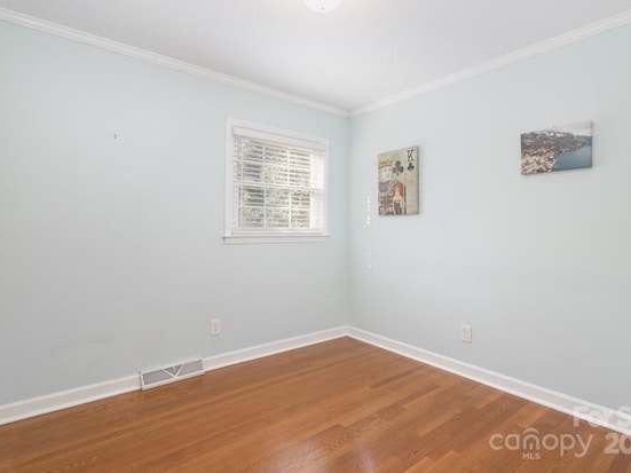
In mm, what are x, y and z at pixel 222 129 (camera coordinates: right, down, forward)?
(-786, -905, 2998)

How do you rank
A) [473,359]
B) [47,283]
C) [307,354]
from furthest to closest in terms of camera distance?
1. [307,354]
2. [473,359]
3. [47,283]

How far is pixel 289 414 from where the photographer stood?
223 cm

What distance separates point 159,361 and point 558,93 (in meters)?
3.41

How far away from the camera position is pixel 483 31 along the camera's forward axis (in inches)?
87.6

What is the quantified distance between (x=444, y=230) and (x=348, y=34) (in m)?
1.70

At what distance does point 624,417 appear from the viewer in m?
1.99

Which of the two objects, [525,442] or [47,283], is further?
[47,283]

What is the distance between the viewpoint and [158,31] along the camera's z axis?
233 centimetres

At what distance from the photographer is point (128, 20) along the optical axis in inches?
87.2

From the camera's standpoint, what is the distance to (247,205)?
318 centimetres

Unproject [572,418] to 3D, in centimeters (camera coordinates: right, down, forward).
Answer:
(159, 113, 213)

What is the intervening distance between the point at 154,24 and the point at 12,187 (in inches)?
52.6

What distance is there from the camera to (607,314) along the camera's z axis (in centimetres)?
208

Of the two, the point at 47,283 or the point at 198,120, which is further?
the point at 198,120

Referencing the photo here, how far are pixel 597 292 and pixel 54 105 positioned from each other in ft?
11.9

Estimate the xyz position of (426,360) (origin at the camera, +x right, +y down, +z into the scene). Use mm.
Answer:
(984, 1093, 3067)

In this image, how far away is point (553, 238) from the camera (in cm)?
231

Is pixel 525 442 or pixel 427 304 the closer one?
pixel 525 442

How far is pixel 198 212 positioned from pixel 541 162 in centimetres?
256

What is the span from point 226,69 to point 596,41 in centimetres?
258

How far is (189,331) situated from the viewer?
2846 mm

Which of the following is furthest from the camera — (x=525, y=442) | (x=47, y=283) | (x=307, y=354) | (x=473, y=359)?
(x=307, y=354)
